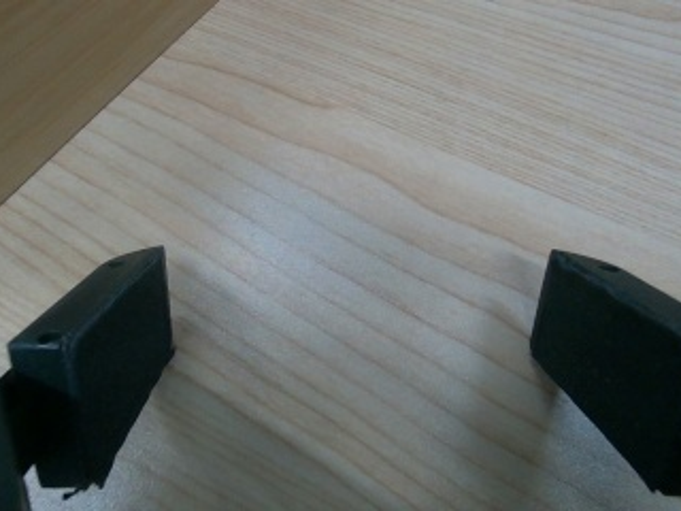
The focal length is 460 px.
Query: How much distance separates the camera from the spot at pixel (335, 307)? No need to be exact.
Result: 11 centimeters or so.
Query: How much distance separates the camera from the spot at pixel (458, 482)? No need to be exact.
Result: 9 centimeters or so.
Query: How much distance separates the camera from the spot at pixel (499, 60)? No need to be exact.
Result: 15 centimeters or so.
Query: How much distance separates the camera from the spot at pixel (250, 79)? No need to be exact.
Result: 14 centimeters or so.
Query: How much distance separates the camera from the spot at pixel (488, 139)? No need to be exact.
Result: 14 centimeters or so.
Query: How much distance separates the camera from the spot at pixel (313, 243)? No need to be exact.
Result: 12 centimeters or so.
